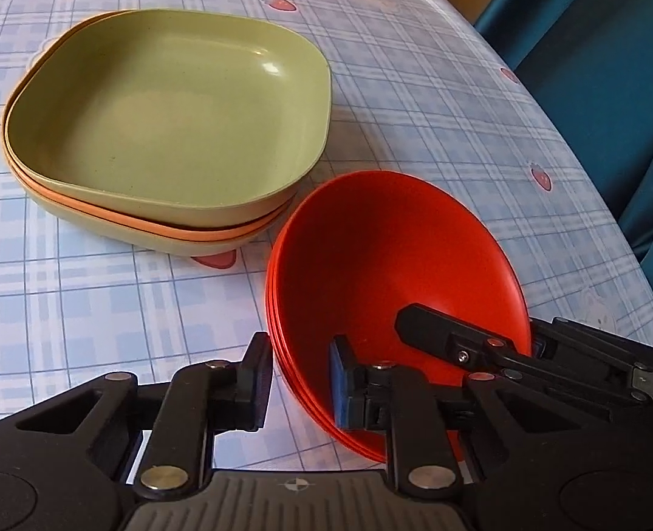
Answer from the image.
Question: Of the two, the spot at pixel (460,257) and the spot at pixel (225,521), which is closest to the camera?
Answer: spot at pixel (225,521)

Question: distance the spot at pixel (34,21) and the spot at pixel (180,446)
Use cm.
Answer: 30.3

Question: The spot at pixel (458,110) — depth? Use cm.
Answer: 36.3

